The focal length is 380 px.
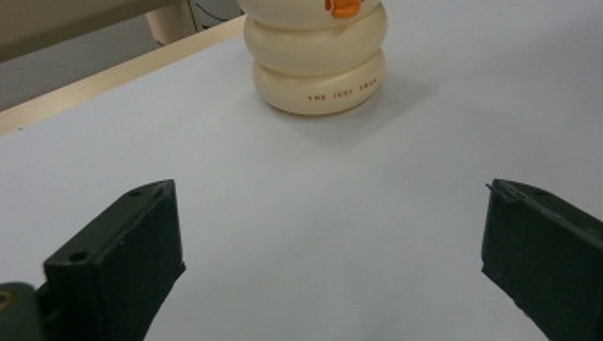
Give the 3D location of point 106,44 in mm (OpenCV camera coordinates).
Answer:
(-1011, -652, 1973)

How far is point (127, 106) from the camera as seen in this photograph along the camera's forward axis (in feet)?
1.058

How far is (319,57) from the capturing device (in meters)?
0.245

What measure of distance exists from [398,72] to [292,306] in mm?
224

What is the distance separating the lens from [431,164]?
0.240 metres

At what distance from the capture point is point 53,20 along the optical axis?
54.39 inches

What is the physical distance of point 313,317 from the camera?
0.173m

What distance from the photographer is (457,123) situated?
10.53 inches

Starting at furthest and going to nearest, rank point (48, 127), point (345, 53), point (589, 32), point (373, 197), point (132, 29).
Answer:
1. point (132, 29)
2. point (589, 32)
3. point (48, 127)
4. point (345, 53)
5. point (373, 197)

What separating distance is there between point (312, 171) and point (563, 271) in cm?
17.7

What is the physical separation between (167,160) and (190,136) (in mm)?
29

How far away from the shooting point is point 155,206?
0.083 meters

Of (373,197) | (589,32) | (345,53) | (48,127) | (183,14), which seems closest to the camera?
(373,197)

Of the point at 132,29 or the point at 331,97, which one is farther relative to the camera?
the point at 132,29

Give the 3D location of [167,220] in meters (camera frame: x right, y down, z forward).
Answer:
(-0.031, 0.012, 0.089)

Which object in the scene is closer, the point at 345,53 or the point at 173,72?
the point at 345,53

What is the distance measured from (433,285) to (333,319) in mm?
50

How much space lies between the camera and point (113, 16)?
151.4cm

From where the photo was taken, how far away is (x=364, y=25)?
0.804 feet

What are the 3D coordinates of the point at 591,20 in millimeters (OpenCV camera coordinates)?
(283, -146, 368)

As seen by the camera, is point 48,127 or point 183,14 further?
point 183,14

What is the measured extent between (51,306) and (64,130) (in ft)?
0.940

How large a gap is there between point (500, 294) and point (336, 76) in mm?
162
